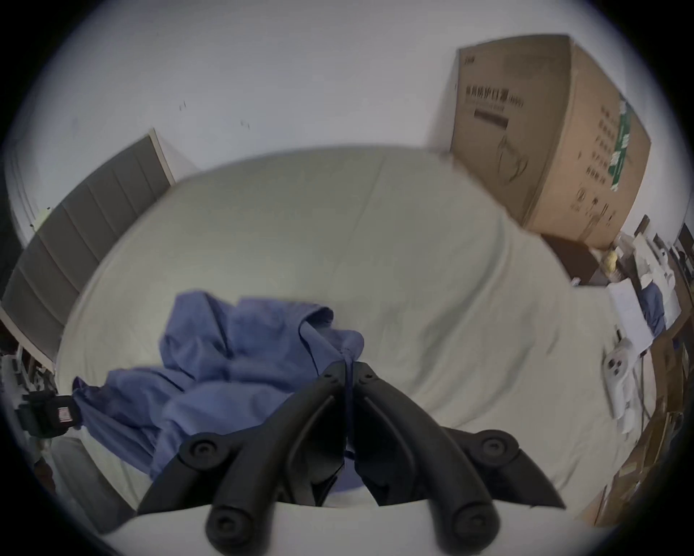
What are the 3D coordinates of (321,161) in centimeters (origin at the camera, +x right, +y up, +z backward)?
(-8.5, 39.5, -62.3)

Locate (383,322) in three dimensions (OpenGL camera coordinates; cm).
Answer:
(4.5, -5.3, -24.3)

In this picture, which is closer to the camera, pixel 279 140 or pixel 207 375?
pixel 207 375

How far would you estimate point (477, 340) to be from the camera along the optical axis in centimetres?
21.5

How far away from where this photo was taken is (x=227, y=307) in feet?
0.854

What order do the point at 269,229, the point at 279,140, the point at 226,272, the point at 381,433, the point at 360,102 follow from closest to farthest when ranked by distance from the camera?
the point at 381,433 → the point at 226,272 → the point at 269,229 → the point at 360,102 → the point at 279,140

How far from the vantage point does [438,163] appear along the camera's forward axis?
23.49 inches

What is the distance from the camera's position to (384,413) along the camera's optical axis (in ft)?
0.209

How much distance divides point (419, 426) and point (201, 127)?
1239mm

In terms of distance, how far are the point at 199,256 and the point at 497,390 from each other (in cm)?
53.5

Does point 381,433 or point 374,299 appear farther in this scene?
point 374,299

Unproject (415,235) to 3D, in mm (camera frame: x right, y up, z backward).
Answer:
(120, 74, -342)

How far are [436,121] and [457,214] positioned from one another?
0.618 m

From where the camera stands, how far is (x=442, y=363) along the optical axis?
0.203 meters

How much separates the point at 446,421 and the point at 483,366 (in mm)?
79

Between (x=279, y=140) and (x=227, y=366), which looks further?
(x=279, y=140)

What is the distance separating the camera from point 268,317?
0.721 ft

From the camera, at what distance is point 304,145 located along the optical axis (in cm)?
78.5

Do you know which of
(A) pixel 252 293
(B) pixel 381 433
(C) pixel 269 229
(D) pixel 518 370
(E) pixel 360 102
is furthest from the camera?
(E) pixel 360 102

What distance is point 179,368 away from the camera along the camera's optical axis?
0.634 ft

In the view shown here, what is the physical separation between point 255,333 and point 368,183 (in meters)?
0.432

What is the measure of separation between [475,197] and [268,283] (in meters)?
0.524

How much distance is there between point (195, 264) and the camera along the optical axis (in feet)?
1.096
